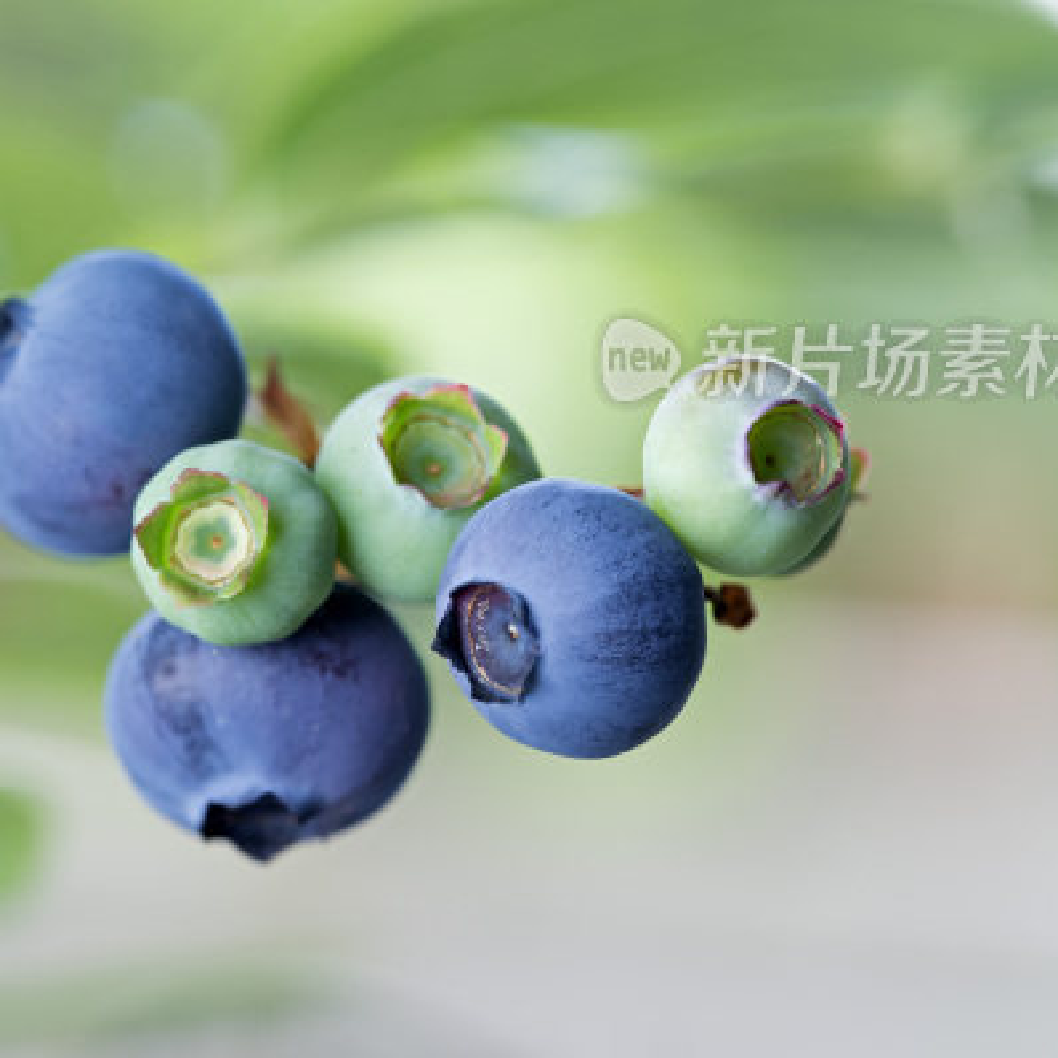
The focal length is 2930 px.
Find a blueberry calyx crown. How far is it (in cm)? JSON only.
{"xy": [206, 535], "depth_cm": 12.3}
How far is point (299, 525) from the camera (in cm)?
12.3
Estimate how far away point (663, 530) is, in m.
0.121
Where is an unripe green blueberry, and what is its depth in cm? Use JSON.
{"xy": [416, 477], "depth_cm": 12.7}
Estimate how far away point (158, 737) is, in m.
0.132
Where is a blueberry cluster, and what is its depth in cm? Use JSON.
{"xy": [357, 538], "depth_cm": 12.7}
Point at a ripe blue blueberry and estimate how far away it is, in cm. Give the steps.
Position in the image: (269, 724)
Edge pixels: (112, 740), (429, 708)
Size in pixels = √((429 - 112)² + (740 - 708)²) = 319 px
Real size ≈ 1.4 cm
Distance = focal length · real size / size in pixels = 2930 · 1.4 / 319 = 12.9 cm
